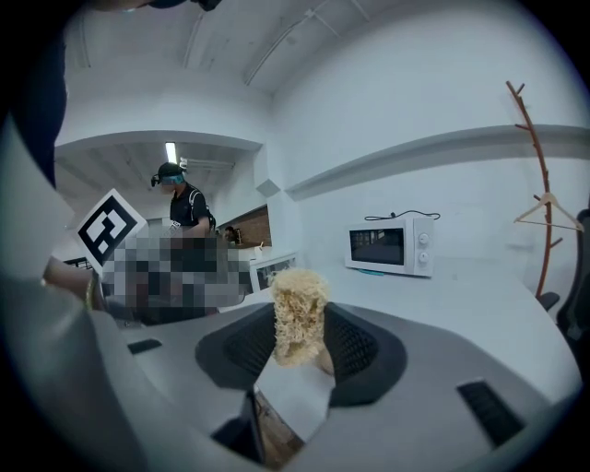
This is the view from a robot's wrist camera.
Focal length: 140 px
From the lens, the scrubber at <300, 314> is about 0.099 metres away.
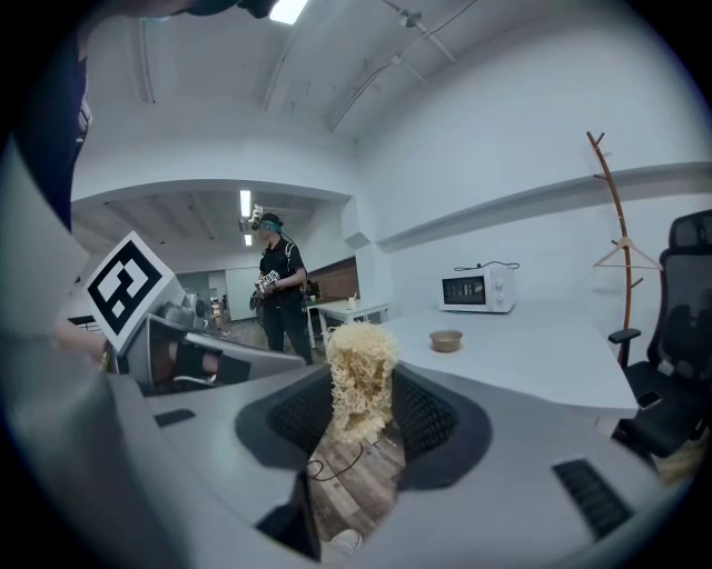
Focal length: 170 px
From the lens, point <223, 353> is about 0.089 metres away.
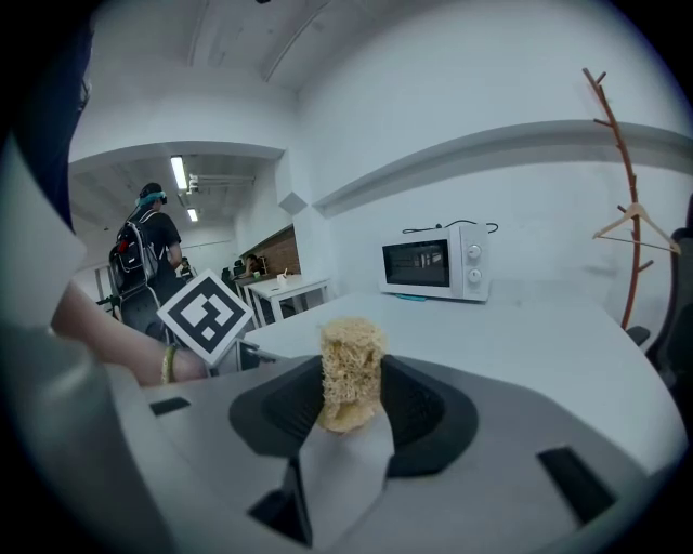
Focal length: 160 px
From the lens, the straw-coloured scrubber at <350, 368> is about 0.097 metres away.
